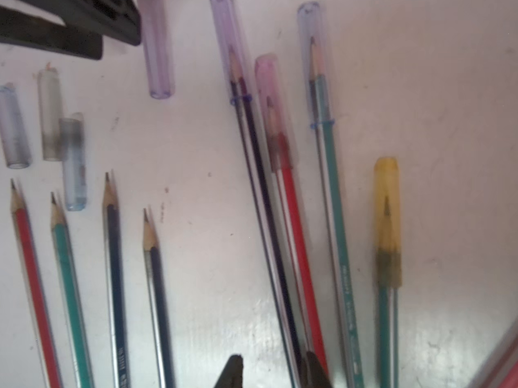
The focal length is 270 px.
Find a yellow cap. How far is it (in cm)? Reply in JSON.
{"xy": [387, 167], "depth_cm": 11.1}
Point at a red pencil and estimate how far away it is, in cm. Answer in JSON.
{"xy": [514, 366], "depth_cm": 10.2}
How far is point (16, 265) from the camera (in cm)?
17.6
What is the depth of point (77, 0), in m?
0.091
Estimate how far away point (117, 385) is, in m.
0.152
